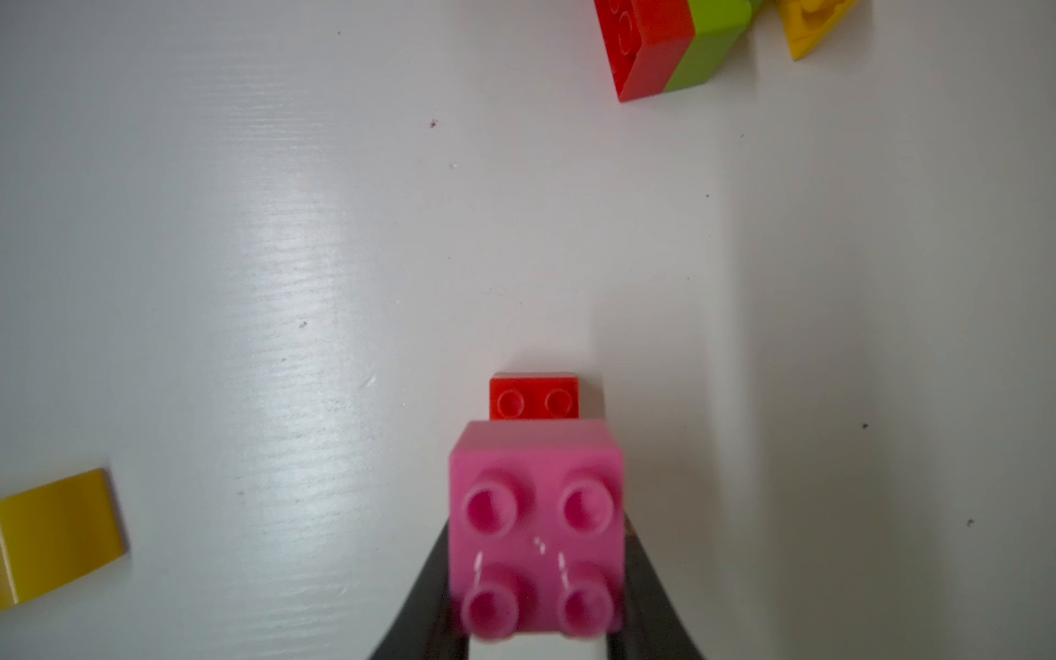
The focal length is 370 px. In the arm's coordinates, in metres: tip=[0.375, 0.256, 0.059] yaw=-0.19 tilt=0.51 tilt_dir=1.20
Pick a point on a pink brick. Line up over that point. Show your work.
Pink brick: at (534, 526)
Going straight down, the gripper lands at: (534, 537)
Gap right in the image ~ -0.002 m
Gap up in the image ~ 0.012 m
Image right, in the arm's axes = (cos(yaw), sin(yaw)) = (cos(-0.19), sin(-0.19)) = (0.982, -0.189)
Image up, in the arm's axes = (-sin(yaw), cos(yaw)) = (0.189, 0.982)
Move = gap right * image right + gap up * image up = -0.002 * (0.982, -0.189) + 0.012 * (0.189, 0.982) = (0.000, 0.012) m
New position = tip + move = (0.375, 0.256) + (0.000, 0.012) = (0.375, 0.268) m
Length of the move = sqrt(0.000**2 + 0.012**2) = 0.012 m
Lined up before moving (within 0.02 m)? 0.012 < 0.02, so yes
